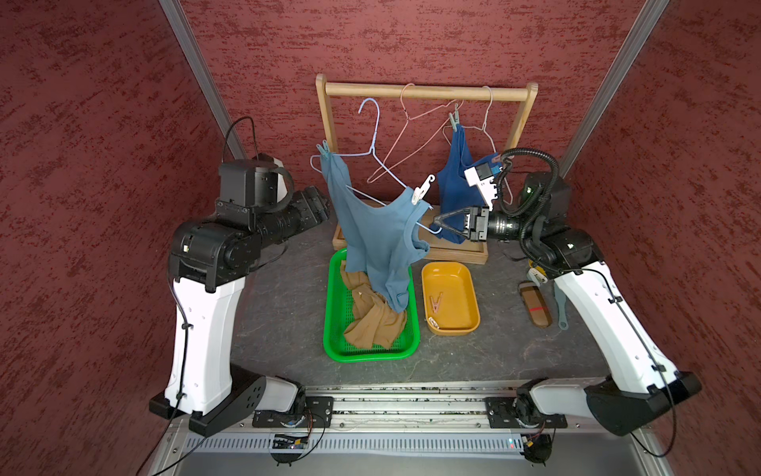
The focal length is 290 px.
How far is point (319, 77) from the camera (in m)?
0.707
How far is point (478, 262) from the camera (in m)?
1.028
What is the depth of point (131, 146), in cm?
62.8
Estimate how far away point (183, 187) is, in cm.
78.2
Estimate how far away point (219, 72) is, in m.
0.848
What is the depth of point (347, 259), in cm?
97.0
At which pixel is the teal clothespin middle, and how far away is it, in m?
(455, 123), 0.866 m
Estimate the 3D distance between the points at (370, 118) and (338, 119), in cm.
10.6
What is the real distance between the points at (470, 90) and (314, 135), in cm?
54.4
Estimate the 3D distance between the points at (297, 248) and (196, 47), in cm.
66.7
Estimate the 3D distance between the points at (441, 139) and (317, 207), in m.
0.633
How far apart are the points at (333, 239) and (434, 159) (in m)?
0.479
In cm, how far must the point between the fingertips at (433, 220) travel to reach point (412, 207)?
5.6
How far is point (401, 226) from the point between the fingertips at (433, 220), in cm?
8.7
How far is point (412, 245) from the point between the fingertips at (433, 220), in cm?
12.2
